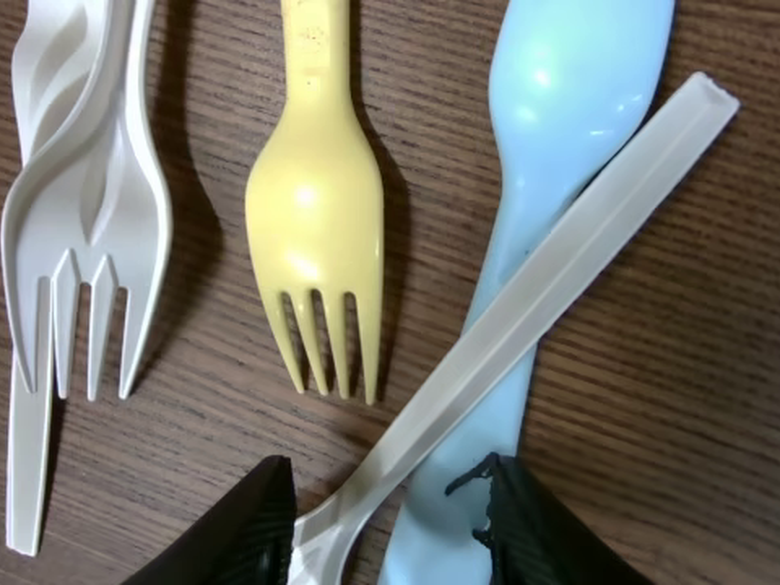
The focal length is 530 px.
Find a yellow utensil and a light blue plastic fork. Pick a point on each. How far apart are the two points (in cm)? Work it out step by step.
Yellow utensil: at (314, 184), depth ≈ 9.3 cm
Light blue plastic fork: at (580, 47), depth ≈ 8.2 cm
Gap in the image plane ≈ 4.7 cm
Depth gap = 9.3 − 8.2 = 1.1 cm
Total distance = √(gap in the image plane² + depth gap²) = √(4.7² + 1.1²) = 4.8 cm
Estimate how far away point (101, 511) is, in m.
0.128
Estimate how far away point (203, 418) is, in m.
0.119
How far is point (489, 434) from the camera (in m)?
0.101
